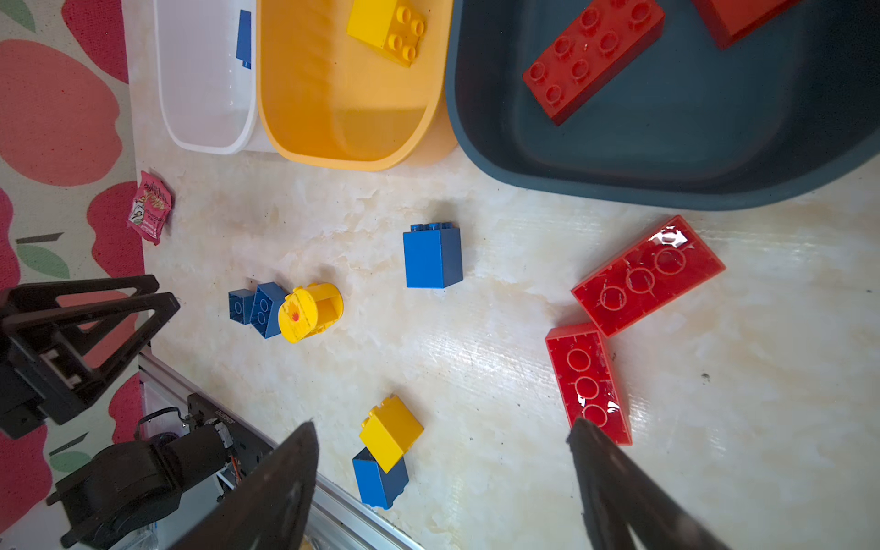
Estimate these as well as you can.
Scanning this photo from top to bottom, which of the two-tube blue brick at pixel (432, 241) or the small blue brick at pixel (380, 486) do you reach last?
The small blue brick
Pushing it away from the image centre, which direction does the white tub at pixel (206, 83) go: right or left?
Left
